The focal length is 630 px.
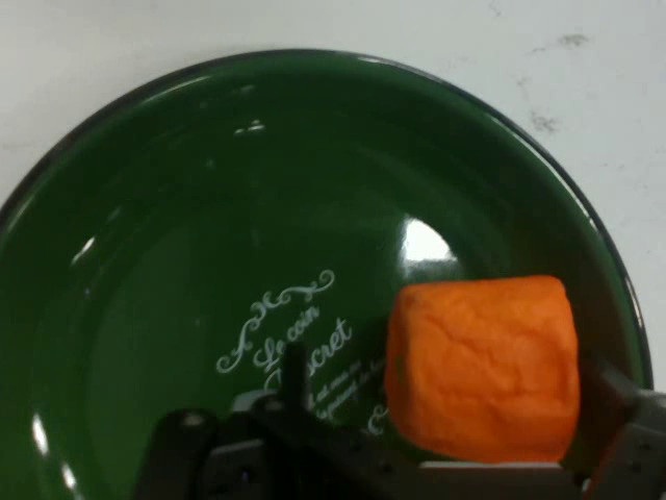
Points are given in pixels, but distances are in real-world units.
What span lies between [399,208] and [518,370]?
0.305 feet

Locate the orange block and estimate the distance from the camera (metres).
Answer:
(481,367), 0.179 metres

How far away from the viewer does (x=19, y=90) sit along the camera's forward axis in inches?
9.74

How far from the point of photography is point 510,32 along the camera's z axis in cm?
28.7

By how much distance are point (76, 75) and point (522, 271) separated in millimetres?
192

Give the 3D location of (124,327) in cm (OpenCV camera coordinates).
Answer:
(-7.6, 2.9, 23.1)

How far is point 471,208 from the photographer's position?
0.25 m

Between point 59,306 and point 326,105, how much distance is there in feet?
0.40

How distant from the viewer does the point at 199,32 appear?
0.26m

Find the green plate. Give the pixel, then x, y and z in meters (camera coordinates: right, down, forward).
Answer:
(208, 209), at (-0.048, -0.015, 0.243)

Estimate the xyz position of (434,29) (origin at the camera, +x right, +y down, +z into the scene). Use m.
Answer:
(0.045, -0.097, 0.281)

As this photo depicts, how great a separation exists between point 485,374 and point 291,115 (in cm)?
12.4

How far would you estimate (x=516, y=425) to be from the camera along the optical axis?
0.17 meters

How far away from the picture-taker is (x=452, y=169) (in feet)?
0.82

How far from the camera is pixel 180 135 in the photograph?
0.23 meters

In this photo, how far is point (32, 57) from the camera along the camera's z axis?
25.1 centimetres
